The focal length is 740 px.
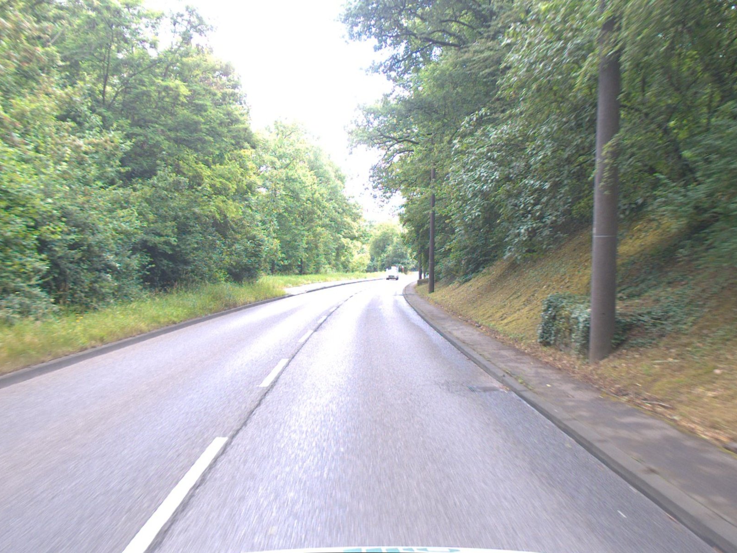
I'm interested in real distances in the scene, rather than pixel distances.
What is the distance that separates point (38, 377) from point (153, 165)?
17.0 metres

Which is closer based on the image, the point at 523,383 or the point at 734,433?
the point at 734,433

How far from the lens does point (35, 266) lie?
561 inches

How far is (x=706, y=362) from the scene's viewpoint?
8.86 m

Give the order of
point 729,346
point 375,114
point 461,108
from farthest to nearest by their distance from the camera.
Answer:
point 375,114 → point 461,108 → point 729,346

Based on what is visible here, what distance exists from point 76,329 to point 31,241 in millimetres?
1668

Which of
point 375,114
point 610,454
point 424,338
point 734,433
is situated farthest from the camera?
point 375,114

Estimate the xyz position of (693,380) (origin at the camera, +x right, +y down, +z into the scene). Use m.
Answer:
(3.70, 1.12, 8.49)

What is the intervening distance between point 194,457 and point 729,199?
22.4 ft

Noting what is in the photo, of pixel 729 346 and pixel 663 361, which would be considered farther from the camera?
pixel 663 361

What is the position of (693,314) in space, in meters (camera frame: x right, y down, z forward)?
(4.49, 0.51, 10.33)

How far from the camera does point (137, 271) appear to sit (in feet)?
67.6

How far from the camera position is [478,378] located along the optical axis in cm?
1101

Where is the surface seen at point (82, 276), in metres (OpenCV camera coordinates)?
(-6.27, -0.01, 16.25)

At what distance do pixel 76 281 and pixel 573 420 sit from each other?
12144mm

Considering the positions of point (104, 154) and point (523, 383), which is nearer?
point (523, 383)

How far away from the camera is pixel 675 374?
906 centimetres

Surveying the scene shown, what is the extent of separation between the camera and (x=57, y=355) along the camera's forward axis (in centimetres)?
1153

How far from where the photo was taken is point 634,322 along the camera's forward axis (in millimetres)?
11201

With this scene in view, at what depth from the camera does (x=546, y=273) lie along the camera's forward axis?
2141 centimetres

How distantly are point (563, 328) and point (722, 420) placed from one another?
595 cm

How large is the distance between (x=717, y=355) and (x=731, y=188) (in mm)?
2022

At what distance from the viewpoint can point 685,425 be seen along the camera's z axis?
699 centimetres
